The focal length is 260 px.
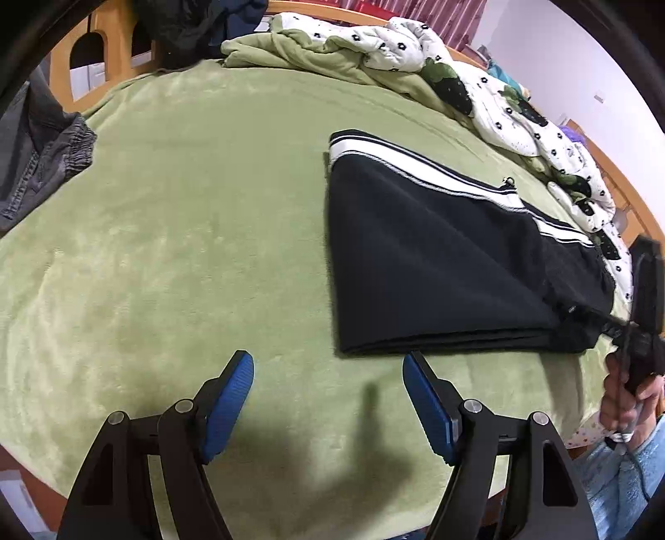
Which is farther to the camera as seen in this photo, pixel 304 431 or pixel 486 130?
pixel 486 130

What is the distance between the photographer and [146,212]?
17.3cm

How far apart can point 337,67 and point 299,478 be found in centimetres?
81.2

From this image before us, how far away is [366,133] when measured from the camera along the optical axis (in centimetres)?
25.7

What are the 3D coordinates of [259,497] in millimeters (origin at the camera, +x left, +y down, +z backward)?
(36, 110, -97)

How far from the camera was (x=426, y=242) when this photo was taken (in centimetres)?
18.3

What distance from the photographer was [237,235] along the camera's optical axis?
0.593ft

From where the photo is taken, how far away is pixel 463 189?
25.6 cm

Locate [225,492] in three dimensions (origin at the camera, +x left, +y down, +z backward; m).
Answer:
(0.054, 0.107, -0.093)

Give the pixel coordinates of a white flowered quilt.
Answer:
(491, 92)

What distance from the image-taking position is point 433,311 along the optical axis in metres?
0.149

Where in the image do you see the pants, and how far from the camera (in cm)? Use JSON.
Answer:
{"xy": [424, 266], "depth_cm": 16.8}

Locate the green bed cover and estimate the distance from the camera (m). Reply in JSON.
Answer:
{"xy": [187, 229], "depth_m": 0.174}

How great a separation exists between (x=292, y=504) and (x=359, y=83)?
82.8cm

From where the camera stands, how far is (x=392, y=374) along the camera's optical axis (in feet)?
0.501

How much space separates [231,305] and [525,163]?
3.171 ft

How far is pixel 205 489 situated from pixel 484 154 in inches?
27.86

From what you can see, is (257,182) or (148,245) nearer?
(148,245)

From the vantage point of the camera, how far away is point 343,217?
0.631 ft

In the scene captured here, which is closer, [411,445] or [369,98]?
[411,445]
